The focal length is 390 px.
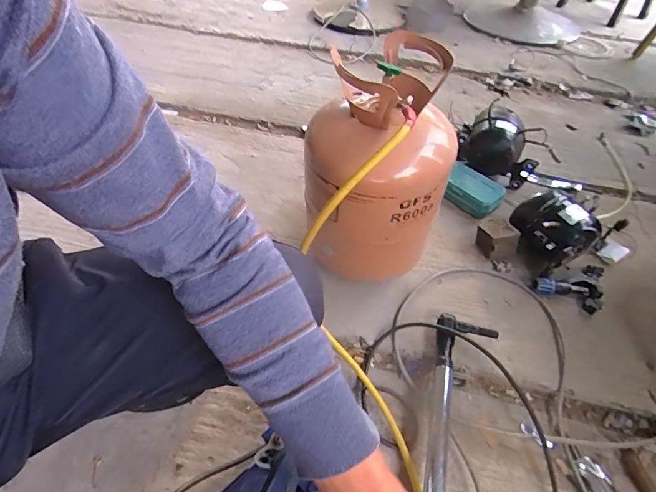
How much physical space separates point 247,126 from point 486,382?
0.932 m

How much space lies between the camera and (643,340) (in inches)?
28.68

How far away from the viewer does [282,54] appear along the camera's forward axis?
1.546 metres

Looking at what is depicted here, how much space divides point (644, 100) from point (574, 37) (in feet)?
1.718

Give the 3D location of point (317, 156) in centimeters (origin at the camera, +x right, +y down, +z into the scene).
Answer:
(-1.7, -13.6, 58.7)

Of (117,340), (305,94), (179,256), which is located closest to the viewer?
(179,256)

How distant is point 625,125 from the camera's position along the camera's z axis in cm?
124.7

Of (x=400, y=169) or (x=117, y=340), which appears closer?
(x=117, y=340)

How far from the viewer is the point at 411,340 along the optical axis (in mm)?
709

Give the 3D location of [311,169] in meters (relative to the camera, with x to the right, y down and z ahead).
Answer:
(-0.026, -0.118, 0.599)

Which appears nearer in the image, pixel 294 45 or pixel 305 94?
pixel 305 94

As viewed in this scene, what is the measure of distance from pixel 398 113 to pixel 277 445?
0.458m

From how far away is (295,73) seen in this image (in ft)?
4.622

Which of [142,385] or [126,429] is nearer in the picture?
[142,385]

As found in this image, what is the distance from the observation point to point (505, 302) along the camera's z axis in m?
0.765

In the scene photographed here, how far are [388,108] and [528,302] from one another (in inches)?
20.02

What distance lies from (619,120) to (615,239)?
0.642 metres

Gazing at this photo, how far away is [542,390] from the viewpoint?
2.226ft

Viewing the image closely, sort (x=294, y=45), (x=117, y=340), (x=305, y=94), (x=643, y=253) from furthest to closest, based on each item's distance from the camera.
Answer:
(x=294, y=45)
(x=305, y=94)
(x=643, y=253)
(x=117, y=340)

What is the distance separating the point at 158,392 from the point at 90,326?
0.092 m

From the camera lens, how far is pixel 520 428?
25.34 inches

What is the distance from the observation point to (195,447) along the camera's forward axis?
0.603m

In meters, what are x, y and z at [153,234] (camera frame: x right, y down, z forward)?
(-0.119, -0.008, 0.264)
